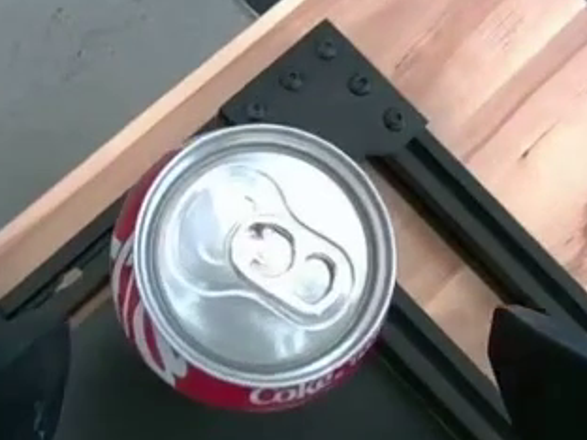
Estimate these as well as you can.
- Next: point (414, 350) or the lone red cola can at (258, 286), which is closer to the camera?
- The lone red cola can at (258, 286)
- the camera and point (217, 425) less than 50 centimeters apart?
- Yes
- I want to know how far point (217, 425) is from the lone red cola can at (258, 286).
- 13.9 centimeters
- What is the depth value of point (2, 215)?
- 100.5 centimeters
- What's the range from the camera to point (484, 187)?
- 27.3 centimeters
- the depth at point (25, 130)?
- 104.8 centimeters
